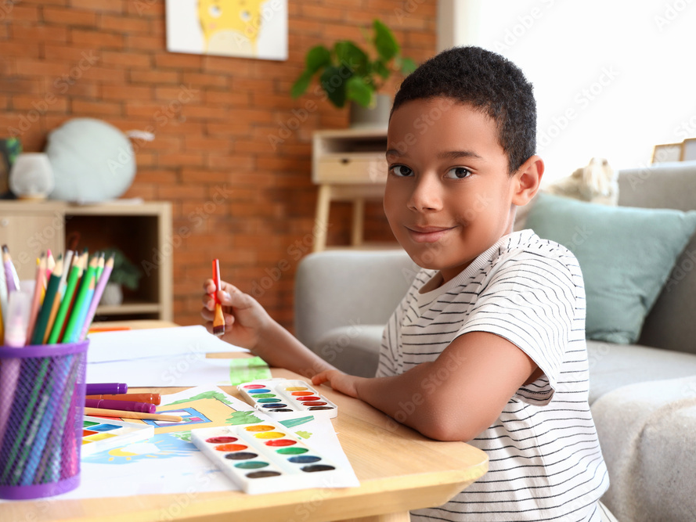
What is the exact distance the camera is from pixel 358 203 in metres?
3.65

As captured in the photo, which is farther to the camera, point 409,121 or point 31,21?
point 31,21

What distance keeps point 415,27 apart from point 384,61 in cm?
72

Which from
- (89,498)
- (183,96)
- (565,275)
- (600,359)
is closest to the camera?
(89,498)

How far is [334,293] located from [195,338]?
0.79 meters

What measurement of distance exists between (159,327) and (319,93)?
248cm

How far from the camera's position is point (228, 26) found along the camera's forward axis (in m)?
3.36

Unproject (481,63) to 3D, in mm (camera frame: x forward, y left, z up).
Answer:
(800, -153, 228)

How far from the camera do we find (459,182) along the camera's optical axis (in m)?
0.76

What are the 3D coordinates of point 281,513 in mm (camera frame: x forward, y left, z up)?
(457, 43, -165)

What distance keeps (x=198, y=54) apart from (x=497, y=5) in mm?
1487

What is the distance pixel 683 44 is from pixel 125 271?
94.3 inches

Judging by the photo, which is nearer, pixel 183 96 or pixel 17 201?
pixel 17 201

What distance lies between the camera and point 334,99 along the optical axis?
10.7ft

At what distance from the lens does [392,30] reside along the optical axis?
3766mm

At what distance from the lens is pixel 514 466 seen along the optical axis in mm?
743

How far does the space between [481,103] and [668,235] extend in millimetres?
1097

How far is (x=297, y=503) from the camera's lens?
46 cm

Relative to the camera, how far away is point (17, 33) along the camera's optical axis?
118 inches

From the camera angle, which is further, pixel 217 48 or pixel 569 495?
pixel 217 48

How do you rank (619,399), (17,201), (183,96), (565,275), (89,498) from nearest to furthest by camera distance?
(89,498), (565,275), (619,399), (17,201), (183,96)

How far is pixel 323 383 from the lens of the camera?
32.7 inches

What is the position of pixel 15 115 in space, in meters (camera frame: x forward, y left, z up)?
(2.99, 1.42, 0.62)
